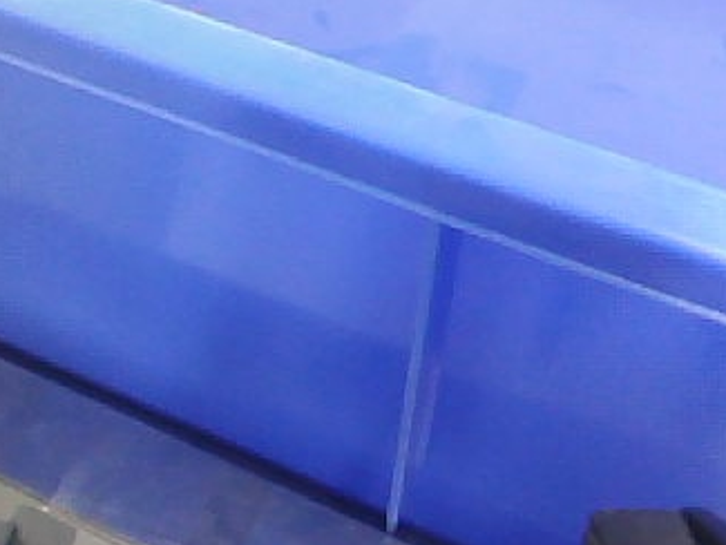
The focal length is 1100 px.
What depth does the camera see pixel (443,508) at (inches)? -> 11.7 inches.
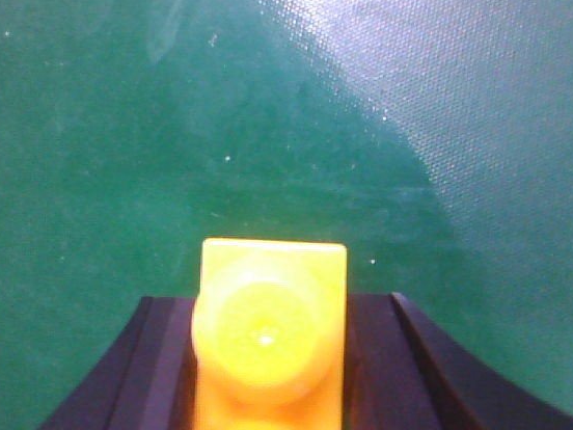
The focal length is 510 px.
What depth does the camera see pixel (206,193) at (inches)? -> 6.3 inches.
